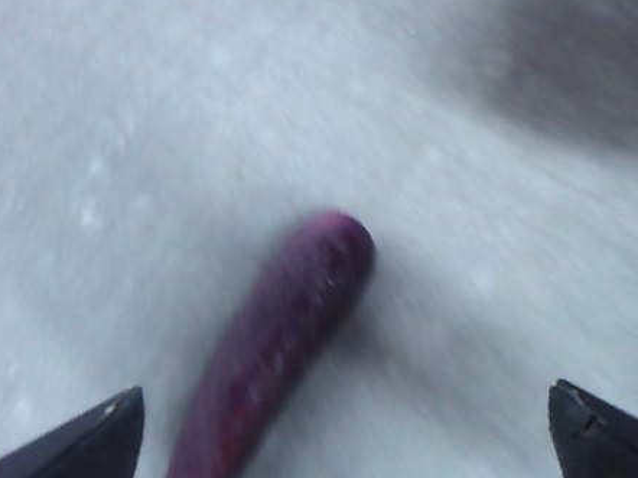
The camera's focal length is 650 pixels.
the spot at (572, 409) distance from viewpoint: 110mm.
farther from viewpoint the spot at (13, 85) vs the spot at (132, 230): The spot at (13, 85).
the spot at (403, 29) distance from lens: 355mm.
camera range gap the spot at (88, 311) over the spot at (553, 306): 75mm.
